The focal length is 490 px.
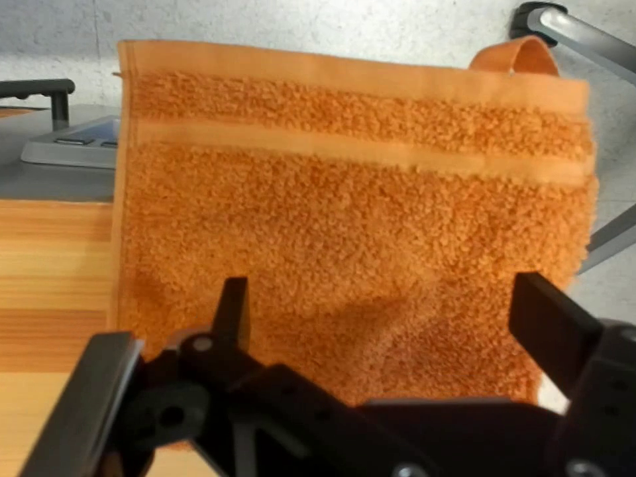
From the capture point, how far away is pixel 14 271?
188 millimetres

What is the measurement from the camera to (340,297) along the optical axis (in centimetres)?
18.3

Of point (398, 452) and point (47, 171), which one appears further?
point (47, 171)

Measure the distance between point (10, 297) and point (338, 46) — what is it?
0.653 m

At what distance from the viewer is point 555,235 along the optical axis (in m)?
0.183

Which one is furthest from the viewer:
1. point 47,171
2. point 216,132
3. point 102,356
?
point 47,171

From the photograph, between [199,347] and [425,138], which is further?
[425,138]

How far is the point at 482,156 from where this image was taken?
18.3cm

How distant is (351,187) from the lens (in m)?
0.179

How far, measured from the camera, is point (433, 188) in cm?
18.1

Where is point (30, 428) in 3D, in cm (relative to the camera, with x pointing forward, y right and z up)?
(21.0, -12.7, -8.4)

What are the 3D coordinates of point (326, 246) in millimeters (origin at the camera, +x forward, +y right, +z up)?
(180, 3, -3)

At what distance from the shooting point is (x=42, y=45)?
2.245ft

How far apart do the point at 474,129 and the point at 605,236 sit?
639 millimetres

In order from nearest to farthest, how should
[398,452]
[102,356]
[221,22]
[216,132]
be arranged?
[398,452] < [102,356] < [216,132] < [221,22]

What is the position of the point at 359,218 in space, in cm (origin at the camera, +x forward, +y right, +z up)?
(17.9, 1.5, 0.7)

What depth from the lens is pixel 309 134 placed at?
0.177 metres

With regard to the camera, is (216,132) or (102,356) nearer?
(102,356)

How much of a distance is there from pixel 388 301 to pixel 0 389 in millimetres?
168

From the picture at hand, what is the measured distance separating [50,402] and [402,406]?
17.8 centimetres

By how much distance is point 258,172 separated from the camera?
175mm

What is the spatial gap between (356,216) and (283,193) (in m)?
0.028

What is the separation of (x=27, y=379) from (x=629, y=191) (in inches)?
37.73
